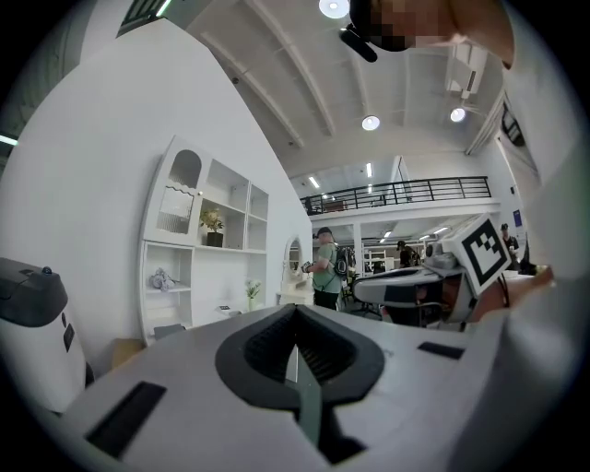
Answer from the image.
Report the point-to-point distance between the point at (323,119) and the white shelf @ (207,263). 601 centimeters
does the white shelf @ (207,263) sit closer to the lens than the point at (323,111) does Yes
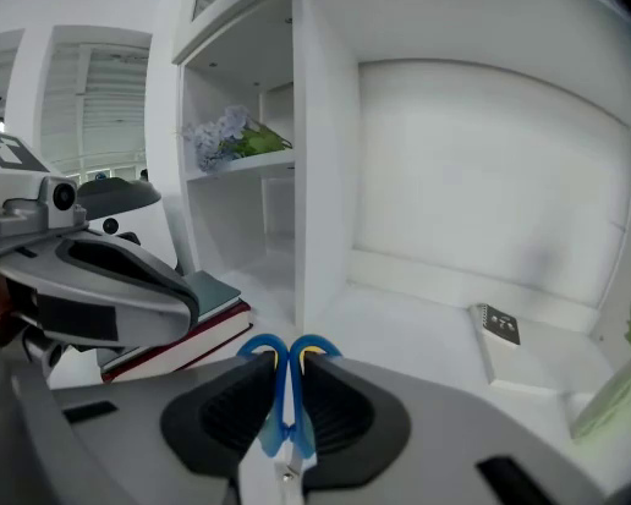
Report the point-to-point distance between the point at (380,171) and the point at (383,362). 36 centimeters
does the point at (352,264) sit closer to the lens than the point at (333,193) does No
